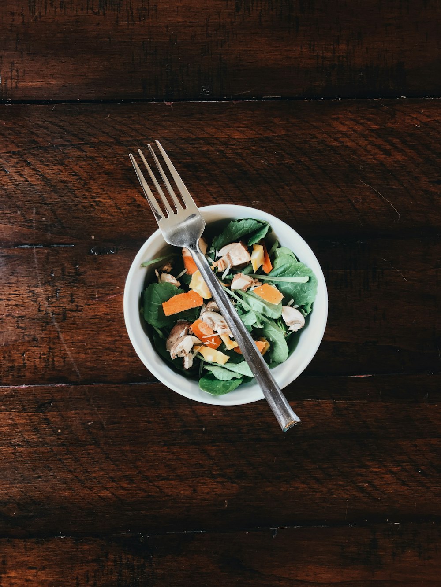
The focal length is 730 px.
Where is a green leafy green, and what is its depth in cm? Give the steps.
Position in the image: (294, 287)
Endpoints: (278, 256), (310, 310)
Size in the image = √((310 − 278)² + (310 − 256)²) = 63 px
True size ≈ 4.1 cm
Distance = focal length × true size ÷ size in the image = 730 × 4.1 ÷ 63 = 47.5 cm
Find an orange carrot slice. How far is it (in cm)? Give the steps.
Position in the image: (181, 303)
Endpoints: (162, 308), (200, 297)
Size in the image = √((200 − 162)² + (308 − 297)²) = 40 px
True size ≈ 2.6 cm
Distance = focal length × true size ÷ size in the image = 730 × 2.6 ÷ 40 = 47.5 cm
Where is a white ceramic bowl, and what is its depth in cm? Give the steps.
Position in the image: (278, 371)
Endpoints: (127, 331), (326, 292)
Size in the image = √((326 − 127)² + (331 − 292)²) = 203 px
True size ≈ 13.1 cm
Distance = focal length × true size ÷ size in the image = 730 × 13.1 ÷ 203 = 47.1 cm
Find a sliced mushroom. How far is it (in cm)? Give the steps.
Position in the image: (232, 256)
Endpoints: (213, 264), (248, 250)
Size in the image = √((248 − 213)² + (264 − 250)²) = 38 px
True size ≈ 2.4 cm
Distance = focal length × true size ÷ size in the image = 730 × 2.4 ÷ 38 = 46.1 cm
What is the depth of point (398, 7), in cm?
55.1
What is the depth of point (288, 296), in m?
0.485
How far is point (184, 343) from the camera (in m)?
0.474
